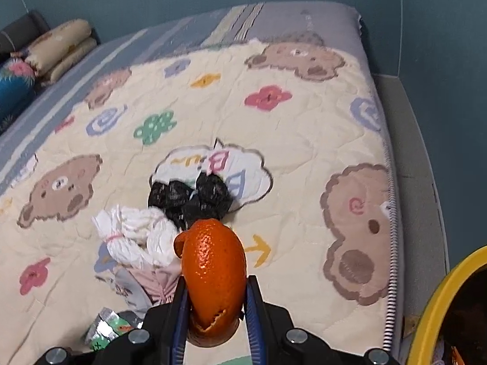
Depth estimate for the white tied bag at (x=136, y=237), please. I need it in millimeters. It's roughly 344 millimeters from the lens.
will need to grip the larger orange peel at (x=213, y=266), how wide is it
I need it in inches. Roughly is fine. Best guess: 1 inch.
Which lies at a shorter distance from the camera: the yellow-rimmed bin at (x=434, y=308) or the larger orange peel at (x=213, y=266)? It's the larger orange peel.
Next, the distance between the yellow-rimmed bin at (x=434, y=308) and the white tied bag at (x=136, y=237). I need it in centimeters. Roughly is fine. Looks like 35 centimeters.
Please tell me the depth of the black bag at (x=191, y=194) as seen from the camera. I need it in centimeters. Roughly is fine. That's 35 centimeters.
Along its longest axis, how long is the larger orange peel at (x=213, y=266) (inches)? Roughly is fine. 2 inches.
